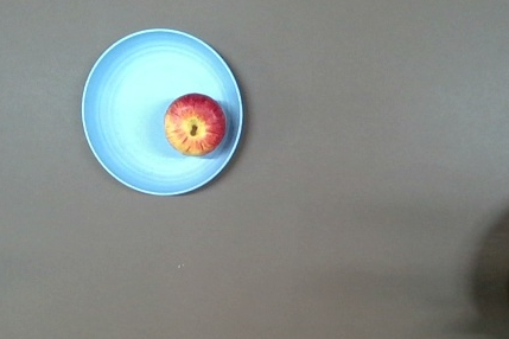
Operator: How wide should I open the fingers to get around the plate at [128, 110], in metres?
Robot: The plate at [128, 110]: about 0.201 metres.
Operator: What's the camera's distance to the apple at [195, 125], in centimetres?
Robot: Approximately 52.3 centimetres.
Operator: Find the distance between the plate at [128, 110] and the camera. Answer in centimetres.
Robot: About 58.1 centimetres.
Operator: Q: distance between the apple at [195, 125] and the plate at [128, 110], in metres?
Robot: Roughly 0.115 metres.
